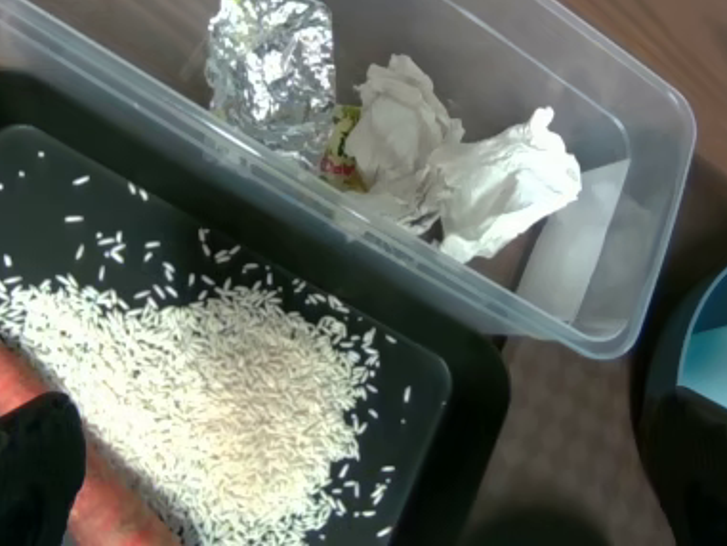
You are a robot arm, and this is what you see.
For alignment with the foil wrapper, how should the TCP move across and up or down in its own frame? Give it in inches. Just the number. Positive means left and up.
1.6, 0.8
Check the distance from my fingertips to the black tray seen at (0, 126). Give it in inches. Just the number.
9.6
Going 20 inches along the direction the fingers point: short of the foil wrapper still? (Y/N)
N
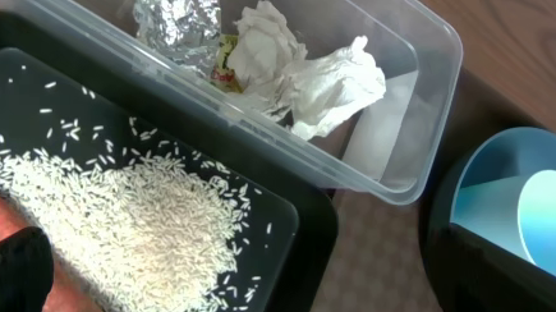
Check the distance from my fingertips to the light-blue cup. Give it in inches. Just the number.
12.5
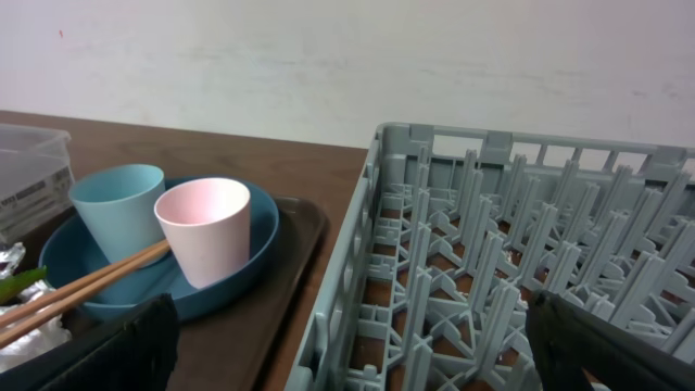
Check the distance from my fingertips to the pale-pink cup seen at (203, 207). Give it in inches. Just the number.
10.4
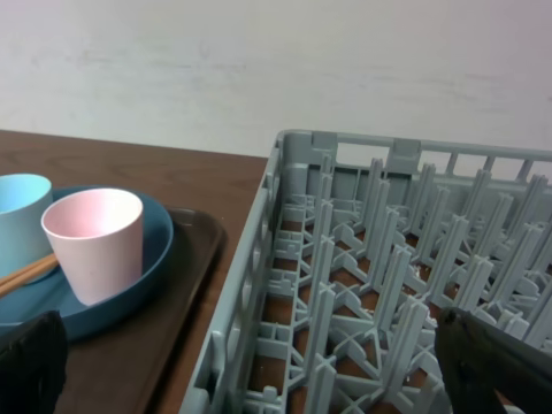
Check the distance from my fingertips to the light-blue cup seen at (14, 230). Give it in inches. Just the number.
10.7
